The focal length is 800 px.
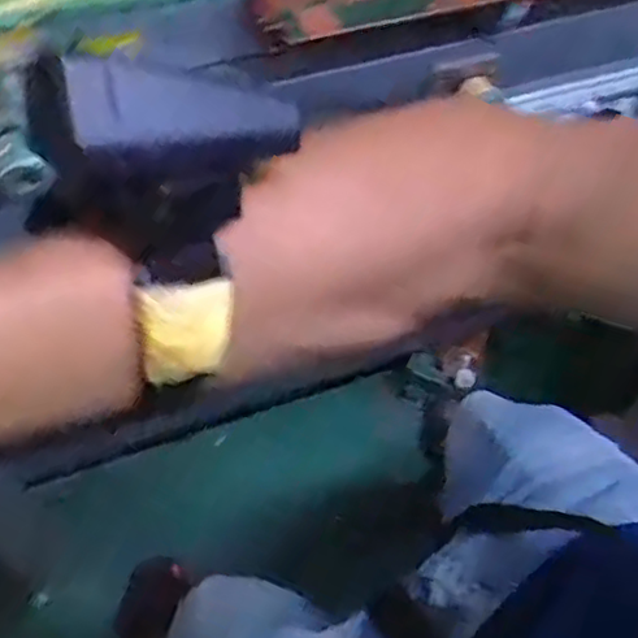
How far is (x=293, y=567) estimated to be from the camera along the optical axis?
4.124 ft

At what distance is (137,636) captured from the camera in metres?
1.175

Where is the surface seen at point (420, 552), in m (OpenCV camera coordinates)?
(0.153, 0.351, 1.229)

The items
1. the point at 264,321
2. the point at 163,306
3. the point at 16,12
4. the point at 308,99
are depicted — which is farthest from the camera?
the point at 308,99

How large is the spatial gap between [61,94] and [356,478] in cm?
79.8

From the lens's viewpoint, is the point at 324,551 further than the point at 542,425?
Yes

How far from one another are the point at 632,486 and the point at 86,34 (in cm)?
52.8

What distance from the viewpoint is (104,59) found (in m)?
0.582

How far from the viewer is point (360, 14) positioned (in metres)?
0.571

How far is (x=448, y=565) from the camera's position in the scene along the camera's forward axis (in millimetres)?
607

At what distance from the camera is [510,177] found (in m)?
0.287

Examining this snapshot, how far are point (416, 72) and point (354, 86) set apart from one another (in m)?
0.054

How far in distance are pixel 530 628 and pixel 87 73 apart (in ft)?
1.643

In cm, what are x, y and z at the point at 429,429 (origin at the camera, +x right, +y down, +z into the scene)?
(15.9, 15.8, 116.5)

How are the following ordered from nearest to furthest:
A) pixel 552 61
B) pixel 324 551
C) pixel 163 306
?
pixel 163 306 → pixel 552 61 → pixel 324 551

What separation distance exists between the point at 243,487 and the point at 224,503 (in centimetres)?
4.2

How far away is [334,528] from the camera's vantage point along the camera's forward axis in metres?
1.225

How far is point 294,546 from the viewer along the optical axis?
124.2cm

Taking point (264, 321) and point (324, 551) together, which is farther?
point (324, 551)

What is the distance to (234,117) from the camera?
63.0cm

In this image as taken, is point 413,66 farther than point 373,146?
Yes

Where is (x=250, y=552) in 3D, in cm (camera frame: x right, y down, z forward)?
(-10.5, 35.6, 125.2)

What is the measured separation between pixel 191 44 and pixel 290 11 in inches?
3.05
